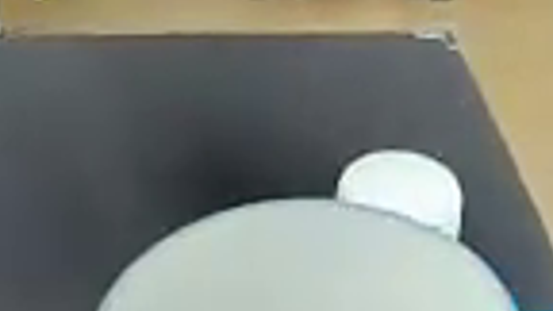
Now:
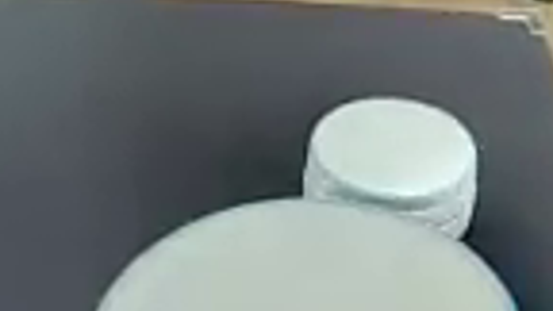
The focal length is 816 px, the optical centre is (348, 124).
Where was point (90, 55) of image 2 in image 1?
[47, 97]
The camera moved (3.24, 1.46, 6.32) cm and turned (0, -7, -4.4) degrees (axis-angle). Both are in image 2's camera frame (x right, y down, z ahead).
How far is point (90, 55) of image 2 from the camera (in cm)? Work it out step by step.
Same point in image 1: (47, 97)
Lens distortion: too large to triangulate
Depth ≈ 60.1 cm
